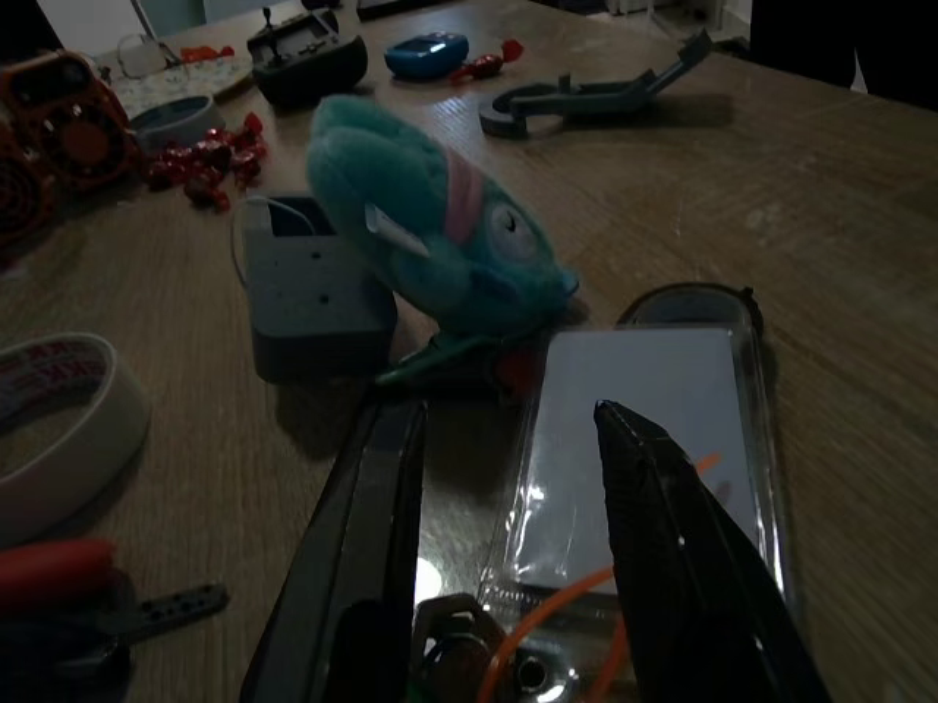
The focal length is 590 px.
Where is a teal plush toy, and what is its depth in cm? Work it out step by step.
Location: (438, 220)
Opposite edges: (402, 120), (488, 354)
Size in pixels = √((488 - 402)² + (354 - 120)²) = 249 px
Actual size ≈ 8.4 cm
Distance from the camera = focal length × actual size / size in pixels = 590 × 8.4 / 249 = 19.9 cm
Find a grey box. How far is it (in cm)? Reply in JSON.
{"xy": [307, 295], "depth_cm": 20.8}
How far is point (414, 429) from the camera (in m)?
0.090
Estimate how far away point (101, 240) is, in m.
0.382
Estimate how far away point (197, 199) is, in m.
0.397
